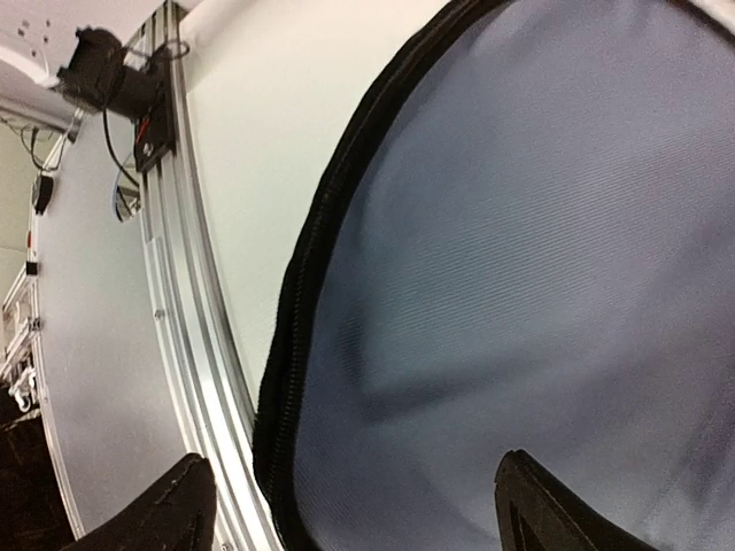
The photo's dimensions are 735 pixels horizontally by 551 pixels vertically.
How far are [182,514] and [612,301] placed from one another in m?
0.21

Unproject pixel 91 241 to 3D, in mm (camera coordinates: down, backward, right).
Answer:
(-51, -485, -390)

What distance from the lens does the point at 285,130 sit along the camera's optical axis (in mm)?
338

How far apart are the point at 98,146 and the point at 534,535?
703 mm

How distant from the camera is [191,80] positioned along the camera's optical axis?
1.404ft

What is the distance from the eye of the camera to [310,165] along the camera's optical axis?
1.043 ft

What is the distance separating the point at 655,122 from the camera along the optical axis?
0.17 metres

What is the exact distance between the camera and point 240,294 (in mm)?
340

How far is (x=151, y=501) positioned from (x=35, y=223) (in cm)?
91.4

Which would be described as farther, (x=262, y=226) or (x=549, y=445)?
(x=262, y=226)

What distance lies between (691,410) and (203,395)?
374 mm

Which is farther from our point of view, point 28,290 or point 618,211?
point 28,290

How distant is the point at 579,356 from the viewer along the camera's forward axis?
185mm

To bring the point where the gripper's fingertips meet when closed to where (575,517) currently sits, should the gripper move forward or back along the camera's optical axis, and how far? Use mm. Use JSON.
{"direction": "back", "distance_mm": 33}

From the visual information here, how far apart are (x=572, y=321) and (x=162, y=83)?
512 mm

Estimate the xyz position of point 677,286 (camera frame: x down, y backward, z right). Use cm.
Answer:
(0.5, -16.7, 17.2)

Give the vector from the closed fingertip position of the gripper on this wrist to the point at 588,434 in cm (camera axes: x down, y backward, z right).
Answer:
(3.5, -8.5, 12.2)

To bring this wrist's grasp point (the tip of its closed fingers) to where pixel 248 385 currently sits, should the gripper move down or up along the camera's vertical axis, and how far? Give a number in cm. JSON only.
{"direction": "down", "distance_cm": 4.3}

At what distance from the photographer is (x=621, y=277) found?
7.03 inches

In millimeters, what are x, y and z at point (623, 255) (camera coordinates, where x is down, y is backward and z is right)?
(-11, -179, 140)

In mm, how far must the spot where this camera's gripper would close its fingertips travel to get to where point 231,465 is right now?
274

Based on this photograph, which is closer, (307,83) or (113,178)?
(307,83)

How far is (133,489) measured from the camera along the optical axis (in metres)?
0.39

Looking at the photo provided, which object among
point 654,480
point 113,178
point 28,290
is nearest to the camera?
point 654,480

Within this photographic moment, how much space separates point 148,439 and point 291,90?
15.60 inches

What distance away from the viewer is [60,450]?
515mm

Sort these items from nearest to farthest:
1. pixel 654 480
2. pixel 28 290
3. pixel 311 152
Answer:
1. pixel 654 480
2. pixel 311 152
3. pixel 28 290
